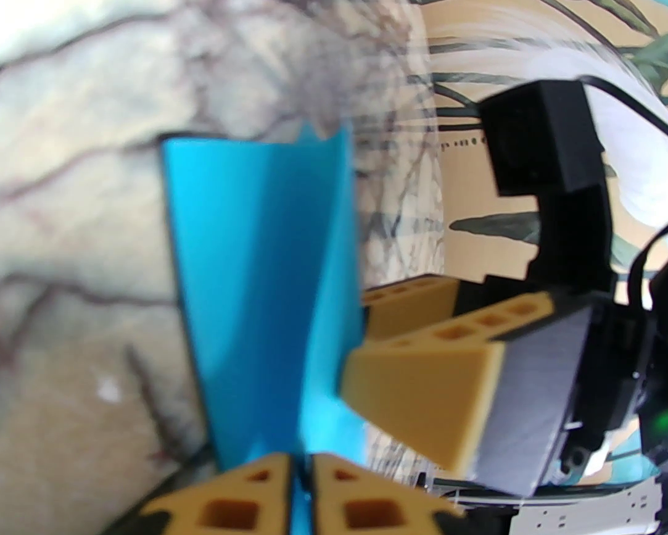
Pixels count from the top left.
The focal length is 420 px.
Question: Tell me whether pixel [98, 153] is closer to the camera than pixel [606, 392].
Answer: Yes.

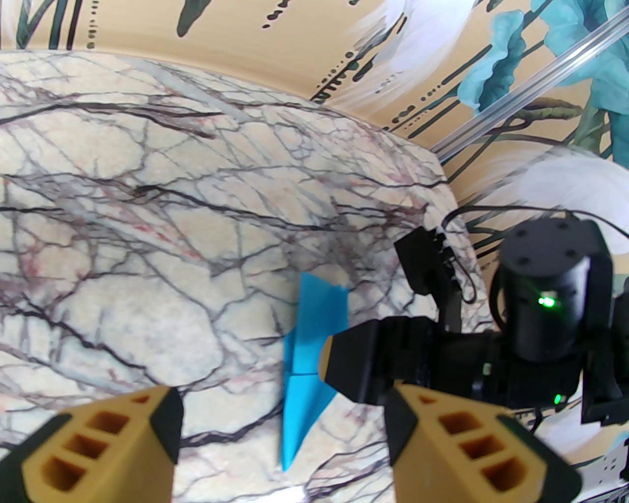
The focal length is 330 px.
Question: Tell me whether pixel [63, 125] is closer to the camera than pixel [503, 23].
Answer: Yes.

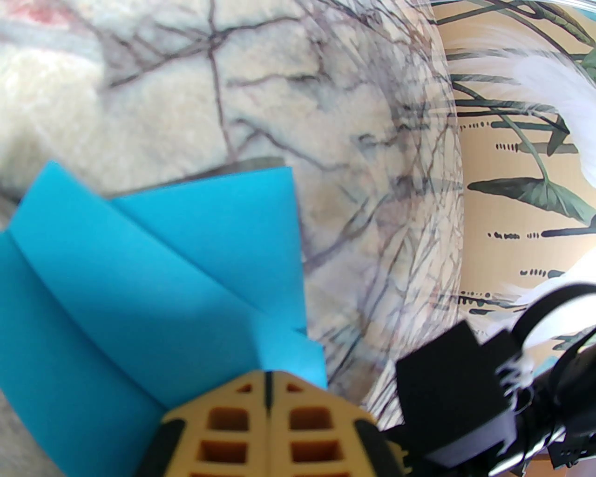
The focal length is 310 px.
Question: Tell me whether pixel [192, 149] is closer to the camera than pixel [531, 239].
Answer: Yes.

